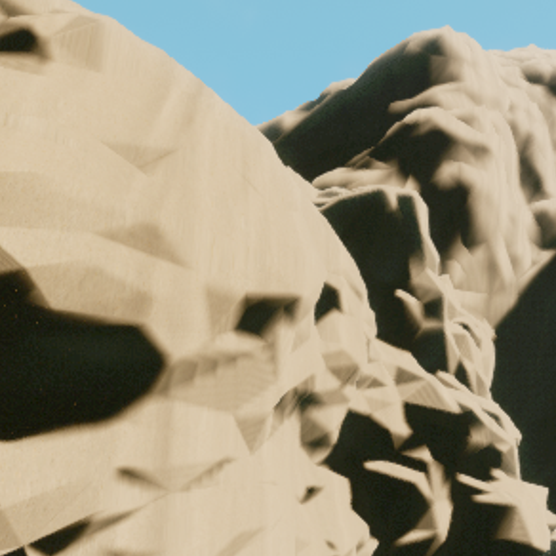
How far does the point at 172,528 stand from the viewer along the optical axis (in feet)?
21.1

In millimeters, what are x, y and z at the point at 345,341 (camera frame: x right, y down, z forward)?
(1389, 1293, 11993)

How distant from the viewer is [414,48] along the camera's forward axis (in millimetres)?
27678

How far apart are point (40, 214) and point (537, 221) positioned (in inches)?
974

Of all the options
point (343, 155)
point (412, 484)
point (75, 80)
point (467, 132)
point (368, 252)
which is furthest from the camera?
point (343, 155)

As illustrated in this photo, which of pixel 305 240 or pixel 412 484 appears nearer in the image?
pixel 305 240

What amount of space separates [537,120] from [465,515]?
2168 cm

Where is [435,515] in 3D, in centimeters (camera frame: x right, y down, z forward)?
(347, 524, 1256)

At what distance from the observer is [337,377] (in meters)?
11.9

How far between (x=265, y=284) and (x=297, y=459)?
4956 millimetres

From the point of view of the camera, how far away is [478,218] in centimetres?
2281

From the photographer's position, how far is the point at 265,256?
302 inches

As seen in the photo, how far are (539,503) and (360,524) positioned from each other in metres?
4.84

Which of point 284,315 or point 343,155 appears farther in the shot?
point 343,155

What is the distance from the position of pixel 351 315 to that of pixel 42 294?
27.2ft

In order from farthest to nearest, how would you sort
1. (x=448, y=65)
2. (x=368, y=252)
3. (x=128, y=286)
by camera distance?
(x=448, y=65), (x=368, y=252), (x=128, y=286)

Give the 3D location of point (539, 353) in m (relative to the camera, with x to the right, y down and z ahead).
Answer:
(11.78, 3.34, 25.70)

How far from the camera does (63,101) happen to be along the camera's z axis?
7.80 metres

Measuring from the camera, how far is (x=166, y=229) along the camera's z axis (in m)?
6.64

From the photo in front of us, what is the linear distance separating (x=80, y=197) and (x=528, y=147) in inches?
1009

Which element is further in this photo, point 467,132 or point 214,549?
point 467,132

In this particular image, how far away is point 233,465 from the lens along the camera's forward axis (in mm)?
8219

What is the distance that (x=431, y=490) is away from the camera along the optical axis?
12623 mm
